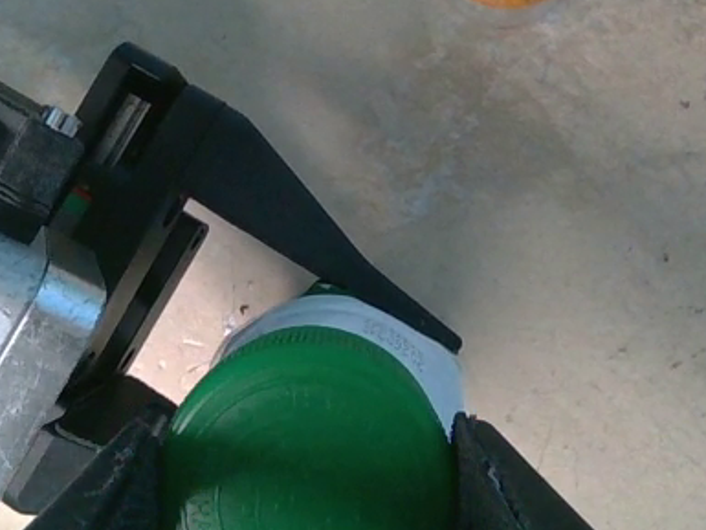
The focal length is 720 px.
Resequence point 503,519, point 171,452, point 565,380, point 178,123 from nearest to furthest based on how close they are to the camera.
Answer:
point 503,519 < point 171,452 < point 178,123 < point 565,380

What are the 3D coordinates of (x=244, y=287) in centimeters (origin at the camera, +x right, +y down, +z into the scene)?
(-4.6, 0.9, 30.2)

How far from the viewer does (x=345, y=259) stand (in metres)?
0.16

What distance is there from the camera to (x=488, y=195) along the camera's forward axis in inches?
11.94

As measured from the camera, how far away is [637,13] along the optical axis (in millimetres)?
308

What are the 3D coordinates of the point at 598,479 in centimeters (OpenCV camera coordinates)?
(9.5, 8.3, 29.4)

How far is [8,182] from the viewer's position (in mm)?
94

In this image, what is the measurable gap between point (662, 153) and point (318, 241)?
201 mm

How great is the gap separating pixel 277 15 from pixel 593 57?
0.14m

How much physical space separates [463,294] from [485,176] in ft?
0.16

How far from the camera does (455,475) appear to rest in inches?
3.66

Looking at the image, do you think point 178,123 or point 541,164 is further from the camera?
point 541,164

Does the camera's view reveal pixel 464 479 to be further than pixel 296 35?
No

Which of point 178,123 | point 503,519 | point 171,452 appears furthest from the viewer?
point 178,123

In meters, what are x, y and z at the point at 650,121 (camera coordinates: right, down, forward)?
(0.123, -0.060, 0.304)

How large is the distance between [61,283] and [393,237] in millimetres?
217

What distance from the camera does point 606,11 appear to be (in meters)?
0.31

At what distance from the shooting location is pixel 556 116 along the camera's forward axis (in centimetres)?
30.5

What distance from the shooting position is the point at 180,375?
0.983ft

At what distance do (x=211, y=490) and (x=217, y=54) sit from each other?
0.833ft

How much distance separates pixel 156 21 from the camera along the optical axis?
31.2 cm

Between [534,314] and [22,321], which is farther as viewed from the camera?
[534,314]

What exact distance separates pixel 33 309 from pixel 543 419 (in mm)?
243
